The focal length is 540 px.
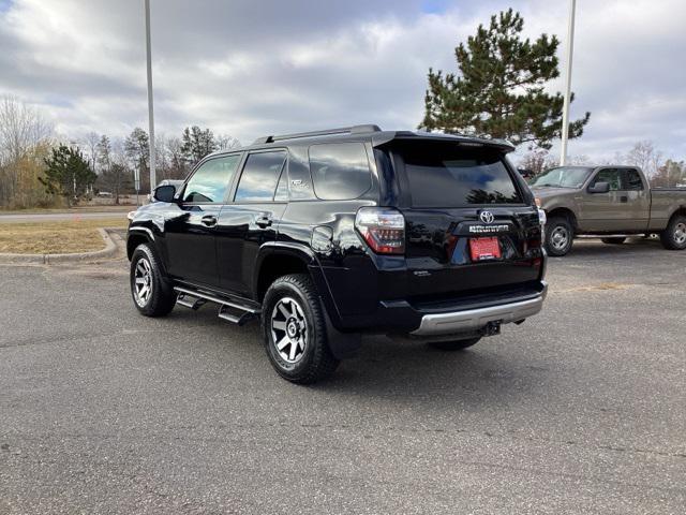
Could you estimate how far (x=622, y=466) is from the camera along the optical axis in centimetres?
297

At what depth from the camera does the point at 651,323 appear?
6.18m

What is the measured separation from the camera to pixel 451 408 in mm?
3768

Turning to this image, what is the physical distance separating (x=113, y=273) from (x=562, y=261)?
28.5ft

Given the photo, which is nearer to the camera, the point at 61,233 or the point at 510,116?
the point at 61,233

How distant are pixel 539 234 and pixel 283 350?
2.24 m

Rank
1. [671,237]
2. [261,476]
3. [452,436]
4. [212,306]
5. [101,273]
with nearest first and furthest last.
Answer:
1. [261,476]
2. [452,436]
3. [212,306]
4. [101,273]
5. [671,237]

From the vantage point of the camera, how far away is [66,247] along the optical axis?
443 inches

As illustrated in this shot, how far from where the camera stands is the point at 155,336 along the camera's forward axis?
5.51 meters

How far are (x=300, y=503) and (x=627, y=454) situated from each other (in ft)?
6.23

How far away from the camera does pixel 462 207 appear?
12.6 feet

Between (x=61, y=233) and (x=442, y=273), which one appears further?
(x=61, y=233)

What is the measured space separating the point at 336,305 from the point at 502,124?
21.0 metres

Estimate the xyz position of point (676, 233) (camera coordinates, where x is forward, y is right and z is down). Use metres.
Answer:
(13.09, 8.06, -0.58)

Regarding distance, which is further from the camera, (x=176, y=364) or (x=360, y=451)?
(x=176, y=364)

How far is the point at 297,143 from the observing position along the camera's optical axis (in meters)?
4.44

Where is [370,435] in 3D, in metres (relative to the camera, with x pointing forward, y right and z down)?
(3.36, 0.17, 1.10)

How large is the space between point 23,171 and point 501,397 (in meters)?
51.4

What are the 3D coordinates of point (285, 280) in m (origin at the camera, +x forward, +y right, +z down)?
(4.11, -0.44, 0.17)

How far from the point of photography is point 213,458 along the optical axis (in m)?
3.03

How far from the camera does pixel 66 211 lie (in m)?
39.3

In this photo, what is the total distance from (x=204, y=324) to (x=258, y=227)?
81.3 inches

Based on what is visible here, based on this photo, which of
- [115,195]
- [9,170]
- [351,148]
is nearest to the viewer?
[351,148]
